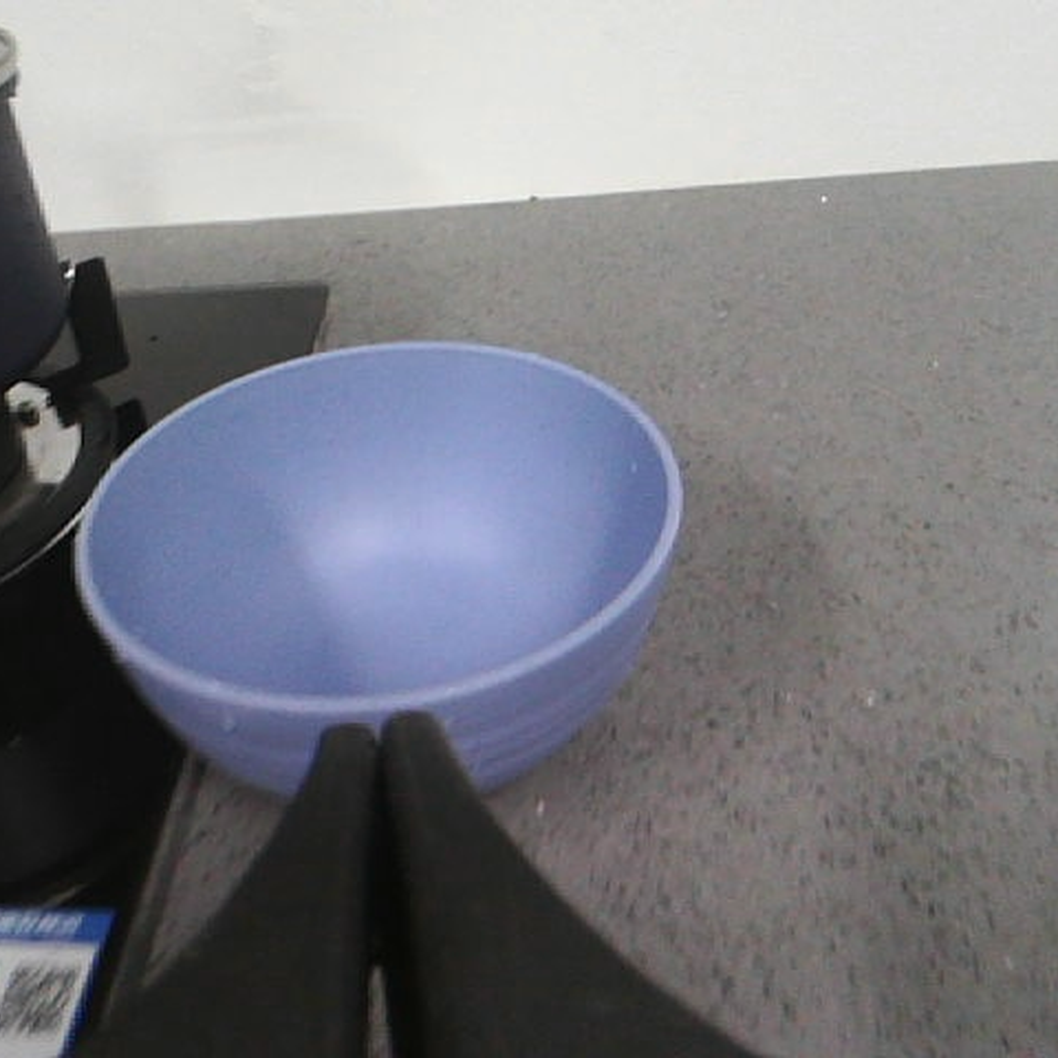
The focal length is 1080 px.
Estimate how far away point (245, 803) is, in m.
0.286
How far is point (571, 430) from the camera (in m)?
0.311
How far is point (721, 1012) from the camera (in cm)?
22.9
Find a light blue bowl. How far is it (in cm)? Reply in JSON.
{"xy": [366, 534], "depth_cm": 34.9}
